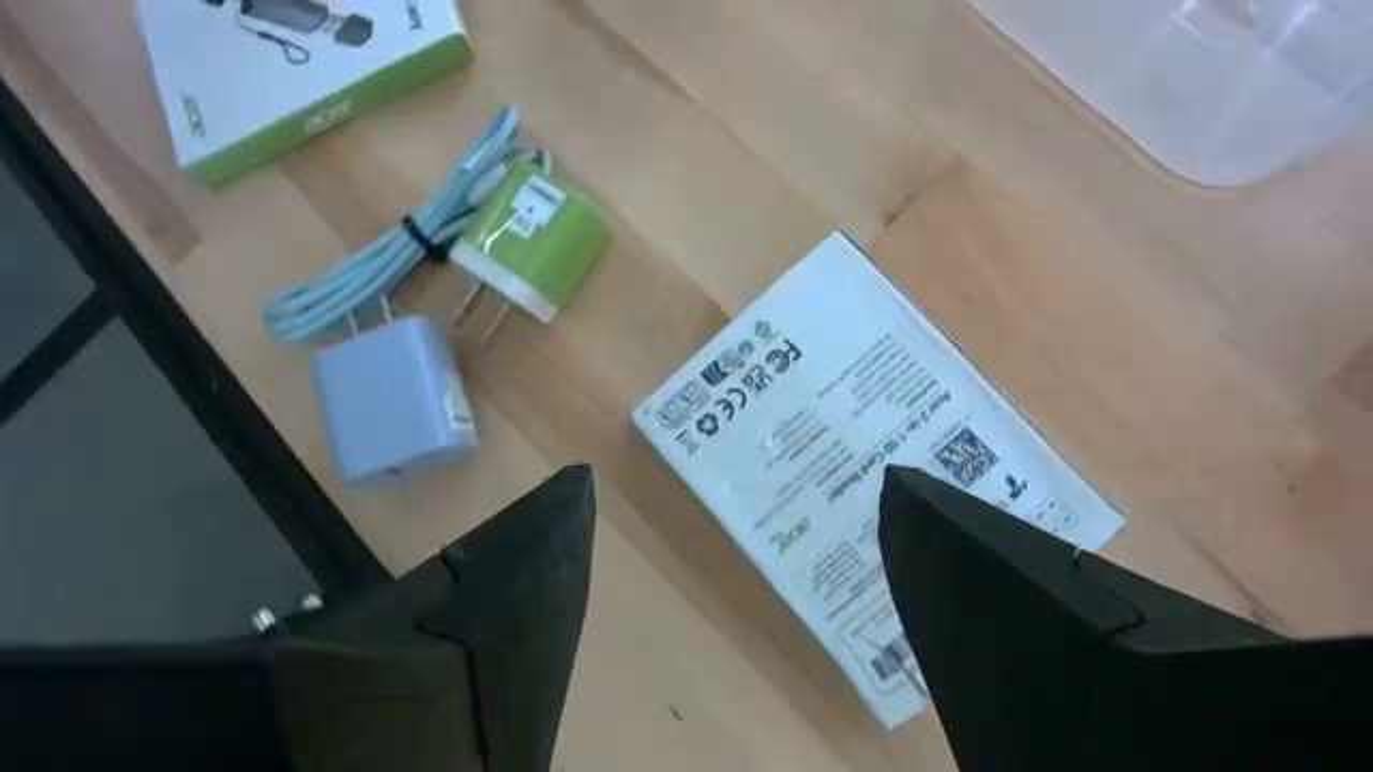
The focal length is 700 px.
Prompt: Is the grey-blue cube near 395,408 less than 61 millimetres wide?
Response: yes

Prompt: Left or right: which way does the green plug travel to reach the white printed packet in this shot?
Response: right

Prompt: As the frame is displayed, does the green plug sit down or up from the grey-blue cube near 395,408?
Response: up

Prompt: Which way across the photo must the grey-blue cube near 395,408 be dragged so that it reaches the white printed packet? Answer right or left.
Response: right

Prompt: In image coordinates, must the green plug move up or down to reach the white printed packet?
Response: down

